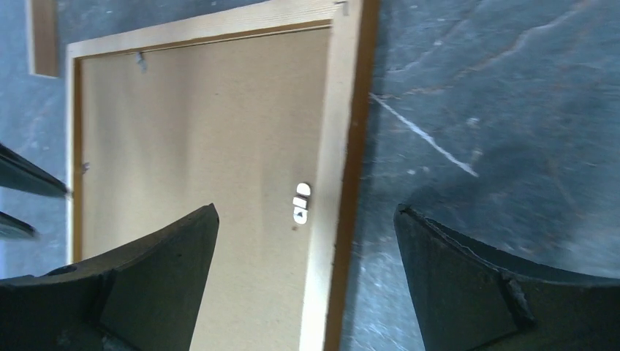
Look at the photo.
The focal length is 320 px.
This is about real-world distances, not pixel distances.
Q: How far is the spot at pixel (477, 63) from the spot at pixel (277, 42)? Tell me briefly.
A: 10.6 cm
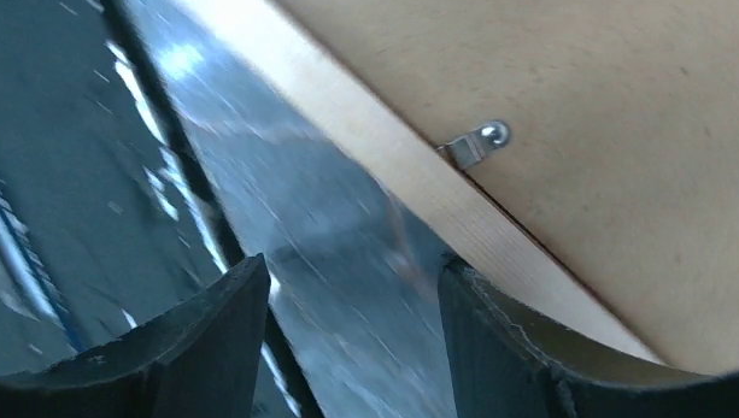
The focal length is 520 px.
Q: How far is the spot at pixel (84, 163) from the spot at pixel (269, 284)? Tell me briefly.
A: 6.7 cm
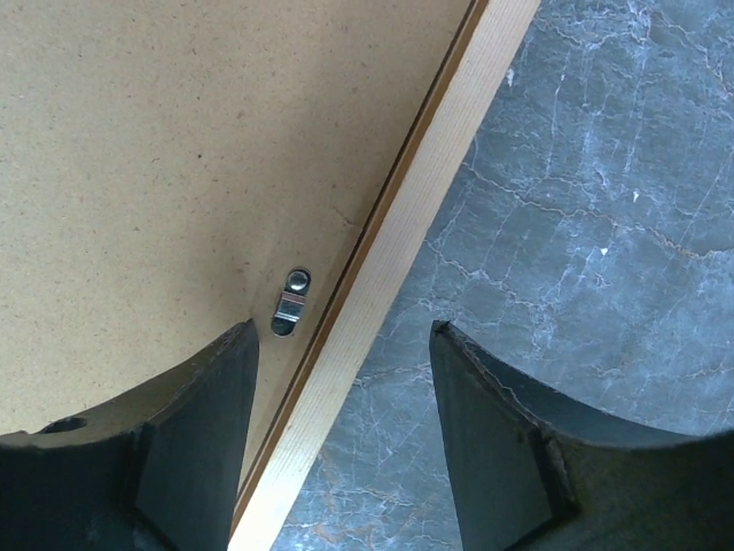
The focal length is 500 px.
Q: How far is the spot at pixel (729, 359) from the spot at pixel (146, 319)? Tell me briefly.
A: 25.8 cm
